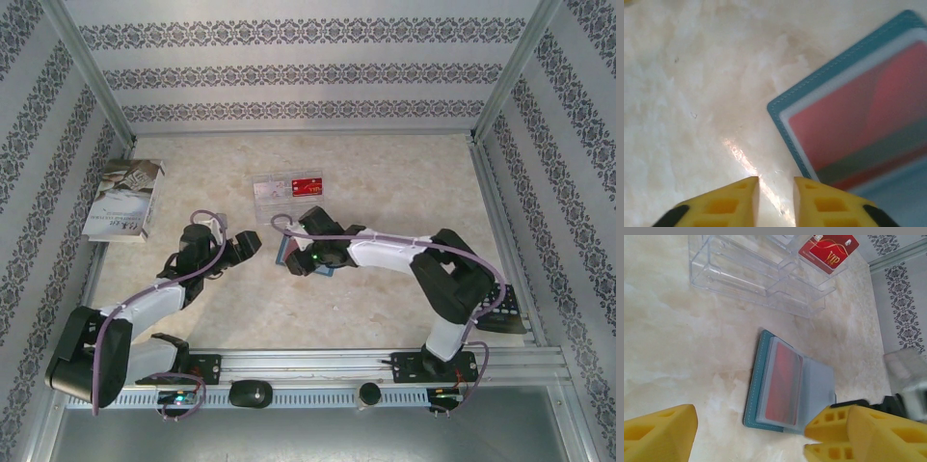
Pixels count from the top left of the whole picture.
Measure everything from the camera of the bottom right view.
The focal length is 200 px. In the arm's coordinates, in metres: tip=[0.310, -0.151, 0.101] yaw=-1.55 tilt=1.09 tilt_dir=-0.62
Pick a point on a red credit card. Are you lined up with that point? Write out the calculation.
Red credit card: pixel (783, 385)
Spot straight below the gripper: (684, 413)
Gap right in the image: about 0.106 m
Gap up in the image: about 0.032 m
Image right, in the arm's axes = (cos(yaw), sin(yaw)) = (cos(-1.55), sin(-1.55)) = (0.021, -1.000)
Image up, in the arm's axes = (-sin(yaw), cos(yaw)) = (1.000, 0.021)
Move = gap right * image right + gap up * image up = 0.106 * (0.021, -1.000) + 0.032 * (1.000, 0.021) = (0.034, -0.105) m
Target = tip + move = (0.310, -0.151) + (0.034, -0.105) = (0.344, -0.256) m
Length of the move = sqrt(0.034^2 + (-0.105)^2) = 0.110 m
Lined up (within 0.02 m)? 0.110 >= 0.02, so no
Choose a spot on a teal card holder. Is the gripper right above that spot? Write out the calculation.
Teal card holder: pixel (755, 387)
Spot straight below the gripper: (684, 413)
Gap right in the image: about 0.065 m
Gap up in the image: about 0.025 m
Image right, in the arm's axes = (cos(yaw), sin(yaw)) = (cos(-1.55), sin(-1.55)) = (0.021, -1.000)
Image up, in the arm's axes = (-sin(yaw), cos(yaw)) = (1.000, 0.021)
Move = gap right * image right + gap up * image up = 0.065 * (0.021, -1.000) + 0.025 * (1.000, 0.021) = (0.026, -0.064) m
Target = tip + move = (0.310, -0.151) + (0.026, -0.064) = (0.336, -0.215) m
Length of the move = sqrt(0.026^2 + (-0.064)^2) = 0.069 m
Lined up (within 0.02 m)? 0.069 >= 0.02, so no
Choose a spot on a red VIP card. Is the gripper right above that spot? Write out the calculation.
Red VIP card: pixel (831, 245)
Spot straight below the gripper: (684, 413)
Gap right in the image: about 0.116 m
Gap up in the image: about 0.199 m
Image right, in the arm's axes = (cos(yaw), sin(yaw)) = (cos(-1.55), sin(-1.55)) = (0.021, -1.000)
Image up, in the arm's axes = (-sin(yaw), cos(yaw)) = (1.000, 0.021)
Move = gap right * image right + gap up * image up = 0.116 * (0.021, -1.000) + 0.199 * (1.000, 0.021) = (0.201, -0.112) m
Target = tip + move = (0.310, -0.151) + (0.201, -0.112) = (0.511, -0.263) m
Length of the move = sqrt(0.201^2 + (-0.112)^2) = 0.230 m
Lined up (within 0.02 m)? 0.230 >= 0.02, so no
